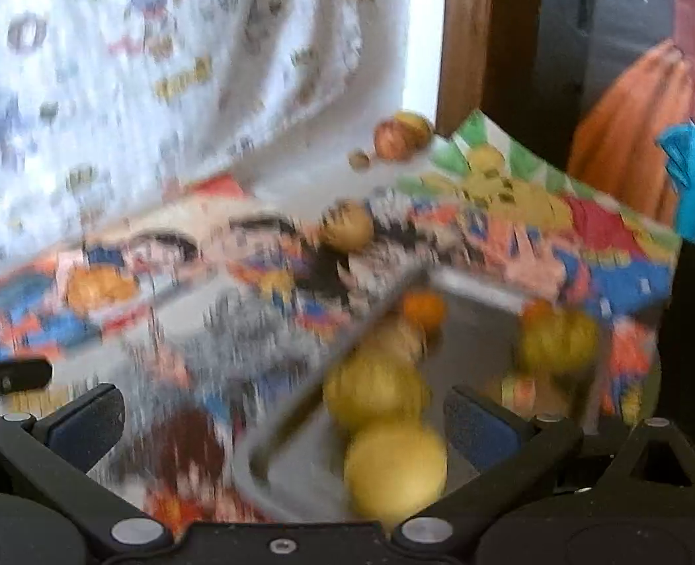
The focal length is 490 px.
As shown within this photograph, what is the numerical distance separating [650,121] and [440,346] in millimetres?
678

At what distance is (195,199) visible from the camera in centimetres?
55.4

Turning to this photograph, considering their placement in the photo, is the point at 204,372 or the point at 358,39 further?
the point at 358,39

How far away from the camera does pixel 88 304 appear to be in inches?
15.85

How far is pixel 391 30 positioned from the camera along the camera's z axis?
0.70m

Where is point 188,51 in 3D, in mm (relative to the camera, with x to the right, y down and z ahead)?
(-154, -230, 436)

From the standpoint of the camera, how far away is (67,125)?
14.85 inches

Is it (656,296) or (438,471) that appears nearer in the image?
(438,471)

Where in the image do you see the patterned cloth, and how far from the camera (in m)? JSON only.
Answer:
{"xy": [47, 12], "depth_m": 0.312}

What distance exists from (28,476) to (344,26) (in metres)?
0.64

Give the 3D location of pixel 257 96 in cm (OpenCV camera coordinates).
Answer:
(-10.2, -22.0, 54.8)

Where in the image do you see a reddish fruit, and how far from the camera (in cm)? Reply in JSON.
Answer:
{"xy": [394, 138], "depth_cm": 69.4}

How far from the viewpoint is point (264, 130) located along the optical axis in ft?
1.87

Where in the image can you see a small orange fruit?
(424, 310)

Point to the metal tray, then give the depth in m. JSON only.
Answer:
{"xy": [298, 409], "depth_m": 0.325}

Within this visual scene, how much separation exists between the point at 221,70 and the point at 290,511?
1.403 ft

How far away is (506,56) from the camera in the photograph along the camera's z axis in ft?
2.36

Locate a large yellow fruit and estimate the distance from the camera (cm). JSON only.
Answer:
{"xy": [395, 466], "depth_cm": 25.2}

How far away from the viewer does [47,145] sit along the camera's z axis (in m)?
0.37

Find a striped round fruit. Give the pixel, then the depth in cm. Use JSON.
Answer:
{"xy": [348, 227], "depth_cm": 48.3}

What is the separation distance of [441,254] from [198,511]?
0.36 m

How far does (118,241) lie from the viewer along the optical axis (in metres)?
0.48
